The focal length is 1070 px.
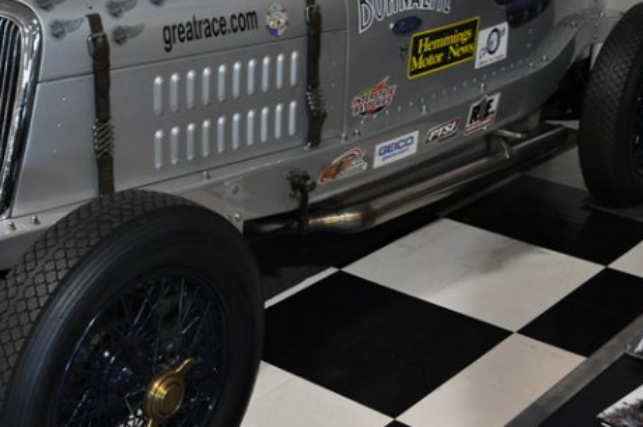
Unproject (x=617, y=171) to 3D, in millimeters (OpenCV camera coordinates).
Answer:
(990, -145, 3744)

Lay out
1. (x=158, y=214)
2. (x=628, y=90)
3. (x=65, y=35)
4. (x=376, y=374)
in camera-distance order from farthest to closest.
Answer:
(x=628, y=90), (x=376, y=374), (x=65, y=35), (x=158, y=214)

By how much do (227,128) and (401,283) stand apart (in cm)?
88

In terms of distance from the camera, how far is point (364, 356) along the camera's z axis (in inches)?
115

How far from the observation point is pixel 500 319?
3.15m

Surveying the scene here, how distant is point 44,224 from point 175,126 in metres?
0.42

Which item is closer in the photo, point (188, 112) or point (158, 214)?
point (158, 214)

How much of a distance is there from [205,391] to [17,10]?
3.08 feet

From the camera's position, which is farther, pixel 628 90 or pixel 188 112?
pixel 628 90

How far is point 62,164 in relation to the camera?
7.87 ft

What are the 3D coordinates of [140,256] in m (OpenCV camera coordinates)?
(-0.33, 0.08, 1.93)

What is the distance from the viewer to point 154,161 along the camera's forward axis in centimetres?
259

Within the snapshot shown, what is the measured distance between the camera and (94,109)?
2.43 m

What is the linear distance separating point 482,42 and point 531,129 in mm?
477

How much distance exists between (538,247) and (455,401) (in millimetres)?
1058

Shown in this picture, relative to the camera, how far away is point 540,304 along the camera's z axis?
3.25 meters

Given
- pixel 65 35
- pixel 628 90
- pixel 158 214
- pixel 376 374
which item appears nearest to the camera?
pixel 158 214

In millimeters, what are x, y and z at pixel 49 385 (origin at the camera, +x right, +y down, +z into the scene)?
(-466, 296, 1825)

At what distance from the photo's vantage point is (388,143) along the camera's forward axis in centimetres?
317

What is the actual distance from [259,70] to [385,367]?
33.1 inches

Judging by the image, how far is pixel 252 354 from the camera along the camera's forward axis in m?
2.24

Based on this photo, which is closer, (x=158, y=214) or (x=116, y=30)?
(x=158, y=214)

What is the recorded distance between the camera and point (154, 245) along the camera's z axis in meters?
1.95
